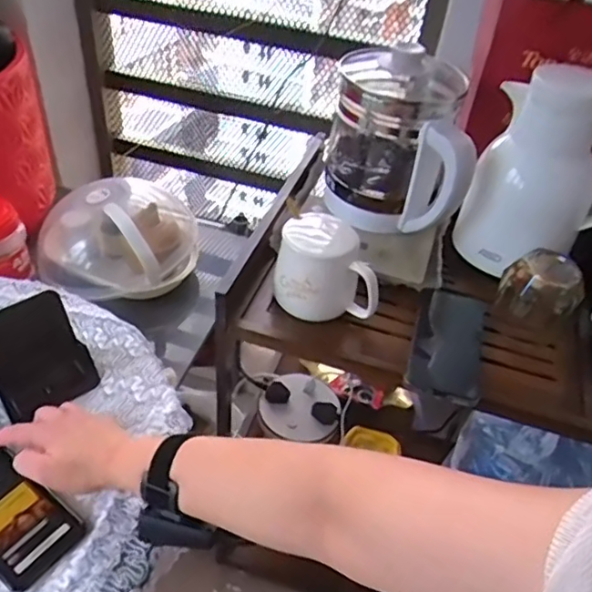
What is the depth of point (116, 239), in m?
0.844
